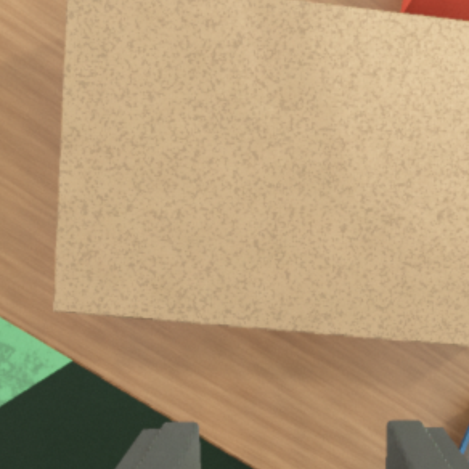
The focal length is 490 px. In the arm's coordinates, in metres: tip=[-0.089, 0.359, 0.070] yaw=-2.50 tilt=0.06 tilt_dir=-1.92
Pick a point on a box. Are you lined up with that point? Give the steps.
Box: at (305, 166)
Where the gripper would land: (282, 368)
Error right in the picture ≈ 0.009 m
Error up in the picture ≈ 0.087 m
Picture right, in the arm's axes = (cos(yaw), sin(yaw)) = (cos(-2.50), sin(-2.50)) = (-0.801, -0.598)
Picture up, in the arm's axes = (-sin(yaw), cos(yaw)) = (0.598, -0.801)
Move = error right × picture right + error up × picture up = 0.009 × (-0.801, -0.598) + 0.087 × (0.598, -0.801) = (0.045, -0.075) m
Target = tip + move = (-0.089, 0.359) + (0.045, -0.075) = (-0.044, 0.284) m
Distance to move = √(0.045² + (-0.075)²) = 0.087 m
Lined up (within 0.02 m)? 0.087 ≥ 0.02, so no
